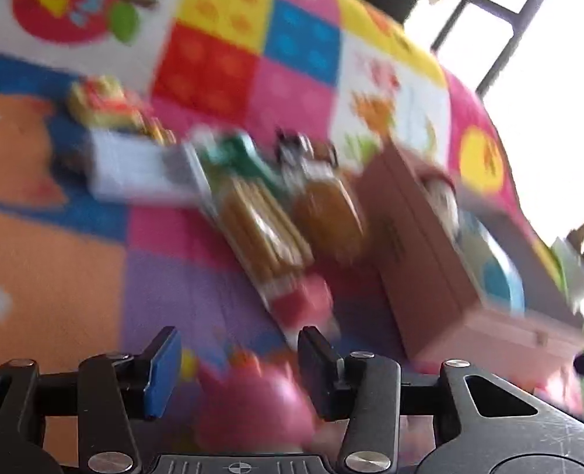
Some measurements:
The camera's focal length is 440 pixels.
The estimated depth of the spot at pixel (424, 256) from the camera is 11.7 in.
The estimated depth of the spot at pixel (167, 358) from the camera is 4.4 in.
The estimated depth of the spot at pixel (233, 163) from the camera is 12.7 in.
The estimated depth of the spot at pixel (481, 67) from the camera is 104.1 in.
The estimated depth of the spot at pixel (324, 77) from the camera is 18.7 in.
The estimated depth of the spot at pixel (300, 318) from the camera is 9.6 in.
